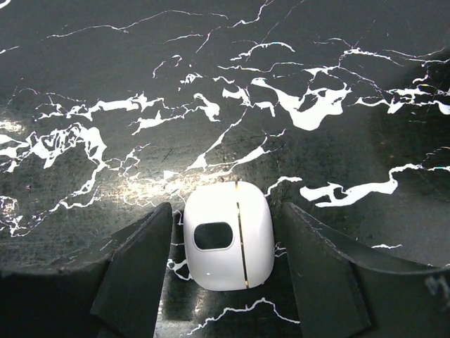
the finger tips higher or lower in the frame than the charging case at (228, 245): Higher.
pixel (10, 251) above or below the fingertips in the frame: Below.
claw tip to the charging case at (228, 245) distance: 2.5 centimetres.
